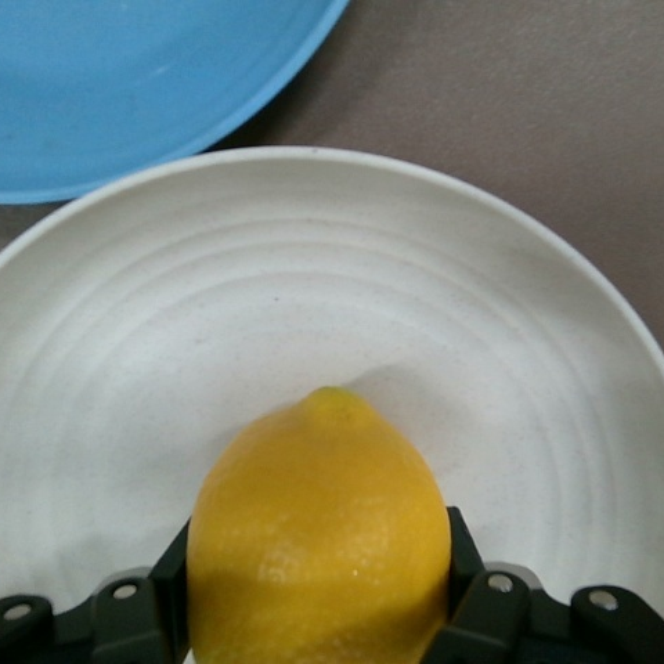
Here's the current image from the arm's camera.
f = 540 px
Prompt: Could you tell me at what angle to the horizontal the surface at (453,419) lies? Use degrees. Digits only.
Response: 8

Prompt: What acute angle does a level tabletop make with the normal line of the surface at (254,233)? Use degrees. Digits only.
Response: 64

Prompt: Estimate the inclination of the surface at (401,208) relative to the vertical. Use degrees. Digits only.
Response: 43

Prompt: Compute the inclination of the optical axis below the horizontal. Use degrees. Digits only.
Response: 80

